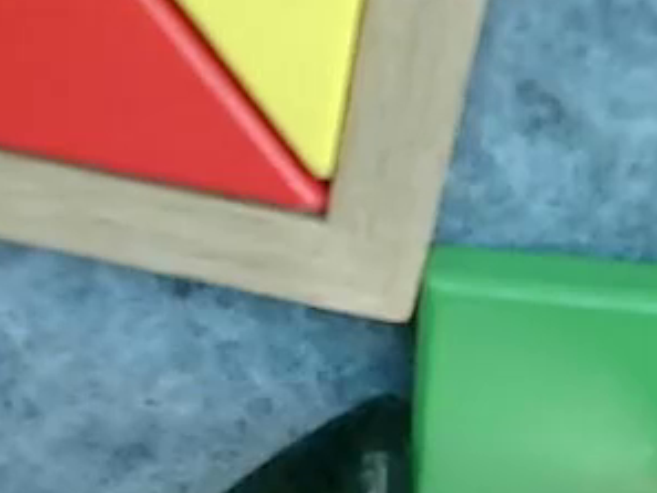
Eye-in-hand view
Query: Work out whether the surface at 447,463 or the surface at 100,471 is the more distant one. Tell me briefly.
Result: Probably the surface at 100,471.
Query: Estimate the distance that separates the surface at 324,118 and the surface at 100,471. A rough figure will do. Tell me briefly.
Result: About 6 cm.
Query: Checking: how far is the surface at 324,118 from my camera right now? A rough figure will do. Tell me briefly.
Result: 9 cm.
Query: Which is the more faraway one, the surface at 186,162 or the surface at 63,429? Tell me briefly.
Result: The surface at 63,429 is farther.
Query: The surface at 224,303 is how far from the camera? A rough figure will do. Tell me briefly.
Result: About 11 cm from the camera.
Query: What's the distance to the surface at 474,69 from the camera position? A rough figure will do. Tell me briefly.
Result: Looks like 9 cm.
